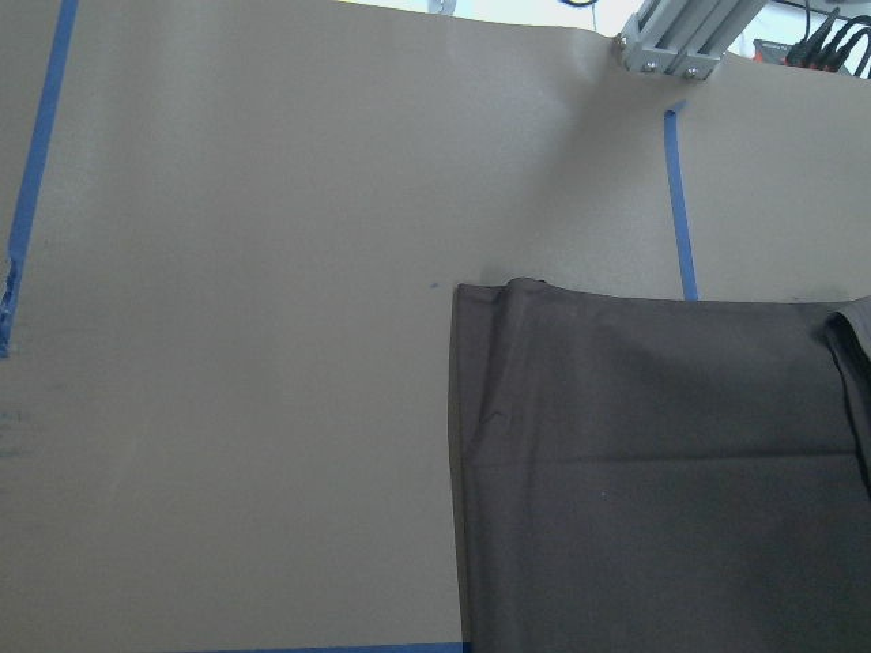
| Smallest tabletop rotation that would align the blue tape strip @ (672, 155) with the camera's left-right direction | 88° |
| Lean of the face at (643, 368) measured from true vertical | 89° |
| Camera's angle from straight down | 21° |
